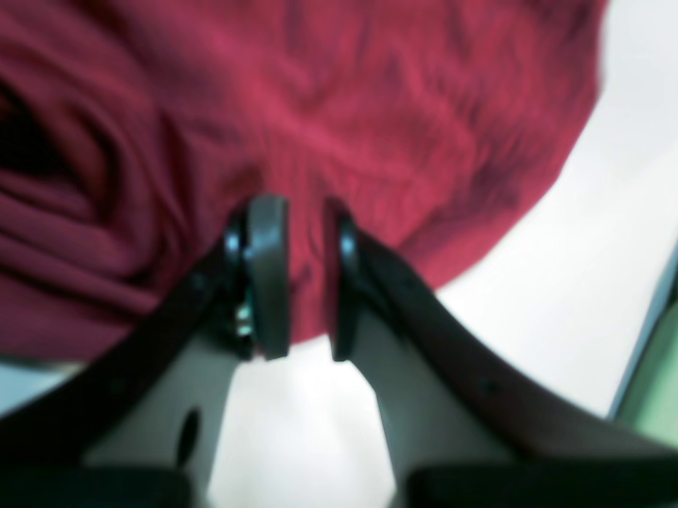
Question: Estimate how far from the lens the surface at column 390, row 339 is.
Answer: Around 0.075m

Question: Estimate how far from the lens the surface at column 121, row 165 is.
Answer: Around 0.104m

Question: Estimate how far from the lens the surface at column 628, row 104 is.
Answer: Around 0.225m

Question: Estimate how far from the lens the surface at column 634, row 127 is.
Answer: Around 0.229m

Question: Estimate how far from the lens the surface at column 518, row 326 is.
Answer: Around 0.200m

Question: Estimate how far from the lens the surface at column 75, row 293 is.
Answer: Around 0.103m

